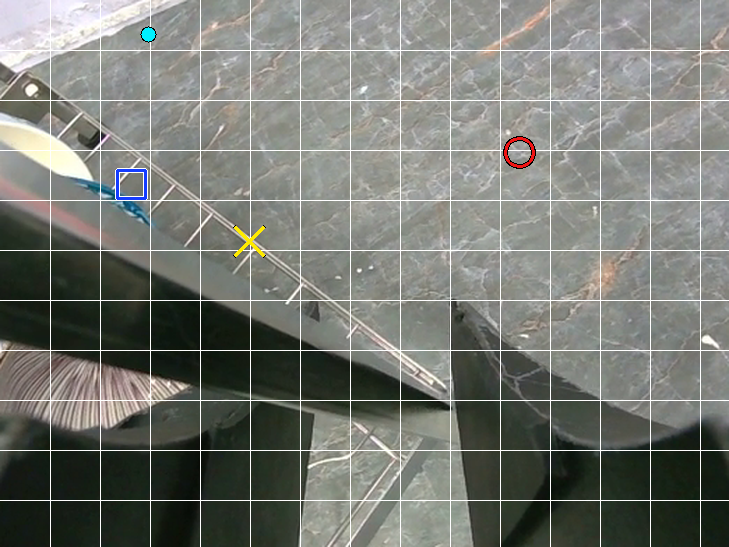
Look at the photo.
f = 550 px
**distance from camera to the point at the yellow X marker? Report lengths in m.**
Depth: 0.354 metres.

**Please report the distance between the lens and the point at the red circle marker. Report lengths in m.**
Estimated at 0.314 metres.

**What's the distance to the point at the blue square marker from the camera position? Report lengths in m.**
Approximately 0.409 metres.

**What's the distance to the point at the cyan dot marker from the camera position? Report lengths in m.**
The point at the cyan dot marker sits about 0.465 metres away.

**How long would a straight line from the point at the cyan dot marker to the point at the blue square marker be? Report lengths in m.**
About 0.150 metres.

